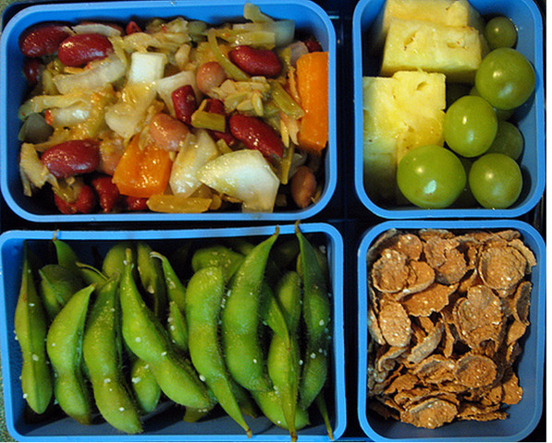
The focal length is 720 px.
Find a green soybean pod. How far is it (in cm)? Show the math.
Position in the image: (313, 322)
Endpoints: (297, 226), (313, 400)
Size in the image = sqrt((313 - 297)^2 + (400 - 226)^2) = 175 px
Real size: about 5.6 cm
Depth = focal length * real size / size in the image = 720 * 5.6 / 175 = 23.0 cm
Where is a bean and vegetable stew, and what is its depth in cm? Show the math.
Position in the image: (174, 114)
Endpoints: (18, 114), (326, 114)
Size in the image = 326 - 18 = 308 px
Real size: about 9.9 cm
Depth = focal length * real size / size in the image = 720 * 9.9 / 308 = 23.1 cm
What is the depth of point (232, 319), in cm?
22.8
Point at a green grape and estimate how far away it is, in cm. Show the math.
Position in the image: (431, 176)
Endpoints: (397, 169), (465, 185)
Size in the image = sqrt((465 - 397)^2 + (185 - 169)^2) = 70 px
Real size: about 2.2 cm
Depth = focal length * real size / size in the image = 720 * 2.2 / 70 = 22.6 cm
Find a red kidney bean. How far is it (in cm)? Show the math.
Position in the image: (72, 158)
Endpoints: (42, 162), (99, 153)
Size in the image = sqrt((99 - 42)^2 + (162 - 153)^2) = 58 px
Real size: about 1.8 cm
Depth = focal length * real size / size in the image = 720 * 1.8 / 58 = 22.3 cm
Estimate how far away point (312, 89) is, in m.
0.234
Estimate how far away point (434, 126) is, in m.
0.236
